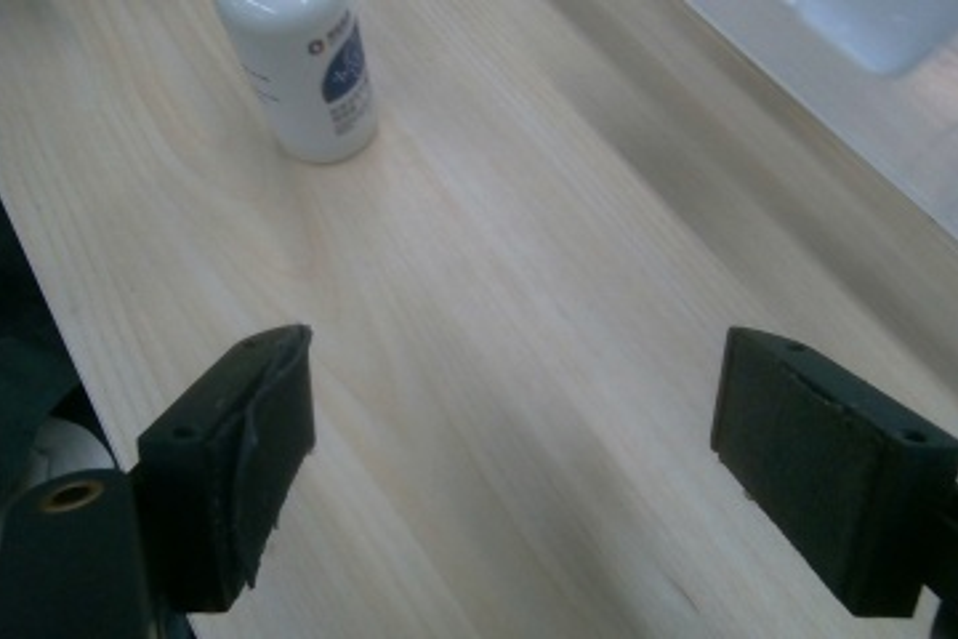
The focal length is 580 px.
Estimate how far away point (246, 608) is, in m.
0.132
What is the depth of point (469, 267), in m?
0.159
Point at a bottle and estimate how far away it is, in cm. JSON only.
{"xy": [310, 81], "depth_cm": 14.0}
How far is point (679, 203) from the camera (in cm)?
16.5
